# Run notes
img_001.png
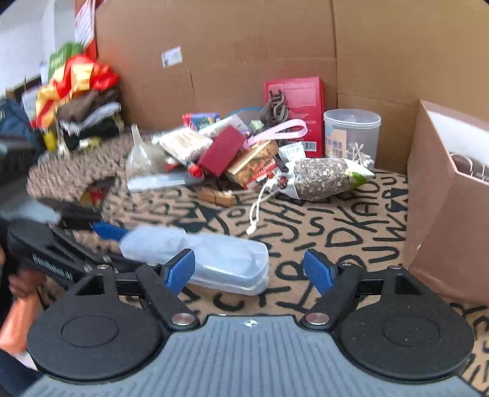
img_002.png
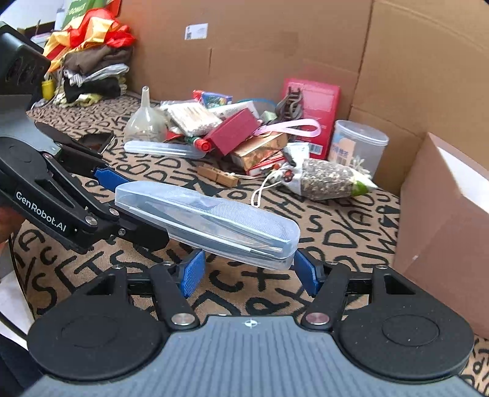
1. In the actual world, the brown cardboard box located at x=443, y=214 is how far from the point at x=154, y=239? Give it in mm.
216 mm
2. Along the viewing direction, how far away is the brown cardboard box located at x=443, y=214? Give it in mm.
132 mm
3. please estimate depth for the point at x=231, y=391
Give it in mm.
32 mm
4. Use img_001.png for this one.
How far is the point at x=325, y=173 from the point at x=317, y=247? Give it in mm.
93 mm
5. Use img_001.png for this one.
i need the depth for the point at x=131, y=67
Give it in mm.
570 mm
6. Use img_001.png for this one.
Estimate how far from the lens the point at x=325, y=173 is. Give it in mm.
263 mm
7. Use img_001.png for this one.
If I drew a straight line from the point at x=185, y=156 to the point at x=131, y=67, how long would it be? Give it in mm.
502 mm
